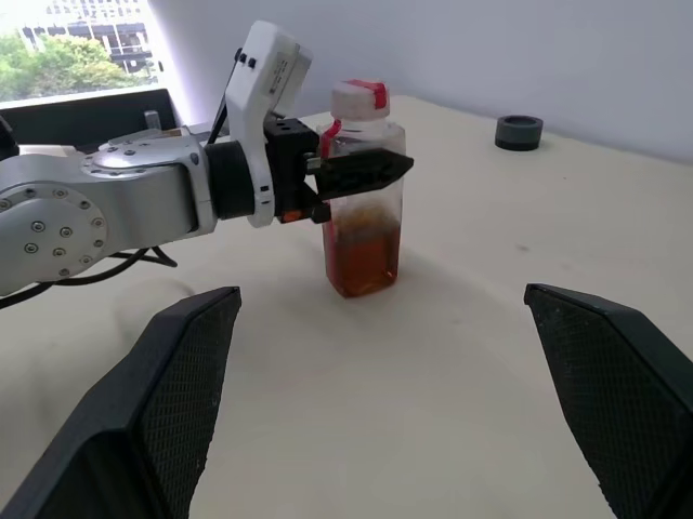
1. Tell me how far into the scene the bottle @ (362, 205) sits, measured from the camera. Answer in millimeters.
From the lens, the bottle @ (362, 205) is about 292 millimeters away.
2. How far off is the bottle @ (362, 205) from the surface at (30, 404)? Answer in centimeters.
The surface at (30, 404) and the bottle @ (362, 205) sit about 24.4 centimeters from each other.
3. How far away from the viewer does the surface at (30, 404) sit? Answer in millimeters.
The surface at (30, 404) is at a depth of 261 millimeters.
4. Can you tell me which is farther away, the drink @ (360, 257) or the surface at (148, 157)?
Of the drink @ (360, 257) and the surface at (148, 157), the one sitting further away is the drink @ (360, 257).
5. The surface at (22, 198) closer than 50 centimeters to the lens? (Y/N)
Y.
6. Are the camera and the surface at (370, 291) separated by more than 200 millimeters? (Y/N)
Y.
